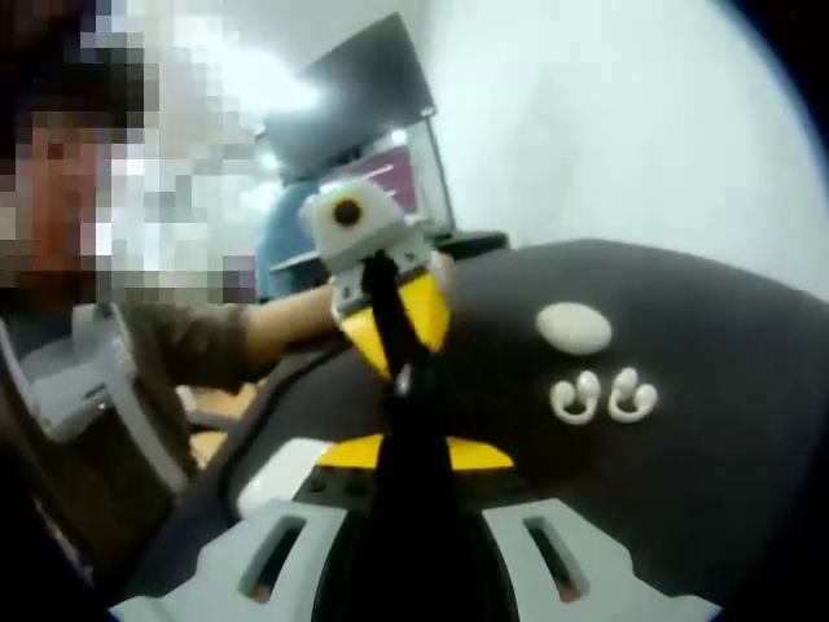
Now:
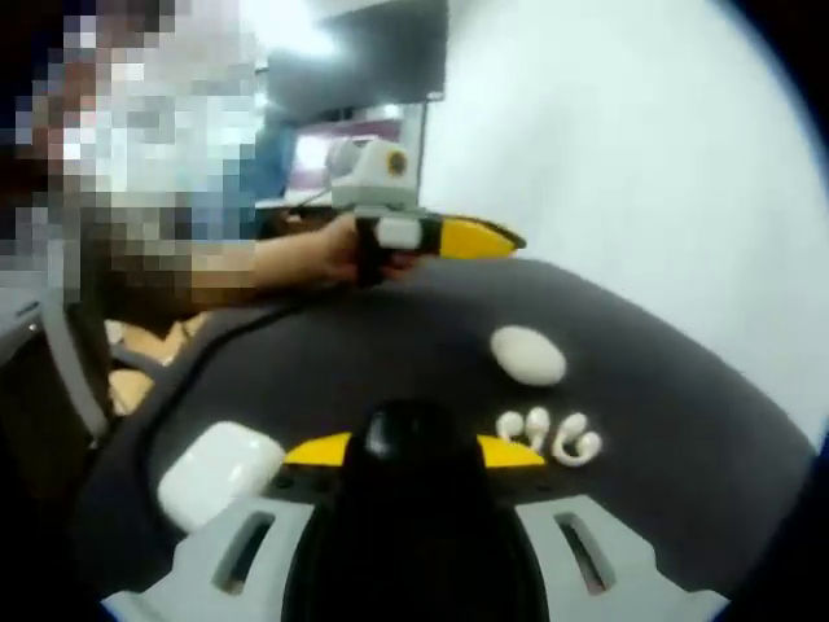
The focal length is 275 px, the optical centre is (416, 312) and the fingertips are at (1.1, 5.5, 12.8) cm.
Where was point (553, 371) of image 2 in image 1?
[601, 336]
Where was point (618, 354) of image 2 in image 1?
[663, 305]
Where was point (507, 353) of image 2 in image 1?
[553, 330]
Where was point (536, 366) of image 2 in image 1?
[584, 335]
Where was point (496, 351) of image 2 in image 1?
[543, 331]
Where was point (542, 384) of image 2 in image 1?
[591, 351]
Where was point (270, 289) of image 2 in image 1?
[322, 332]
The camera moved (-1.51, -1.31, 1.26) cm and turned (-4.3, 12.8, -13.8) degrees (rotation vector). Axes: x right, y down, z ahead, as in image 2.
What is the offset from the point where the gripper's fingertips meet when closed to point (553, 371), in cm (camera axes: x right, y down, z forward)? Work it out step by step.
In image 1: (601, 336)
Lens distortion: too large to triangulate
Depth by eye: about 16.3 cm
Right of the camera: about 9.1 cm
Down from the camera: about 3.9 cm
From the fingertips = (right, down, depth) - fingertips = (9.1, 3.9, 16.3) - (1.1, 5.5, 12.8) = (8.0, -1.6, 3.5) cm
Between the fingers? no
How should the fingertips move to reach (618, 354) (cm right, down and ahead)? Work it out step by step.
In image 1: (663, 305)
Lens distortion: too large to triangulate
Depth by eye: about 23.2 cm
Right of the camera: about 21.6 cm
Down from the camera: about 4.5 cm
From the fingertips = (right, down, depth) - fingertips = (21.6, 4.5, 23.2) - (1.1, 5.5, 12.8) = (20.5, -1.0, 10.4) cm
Between the fingers? no
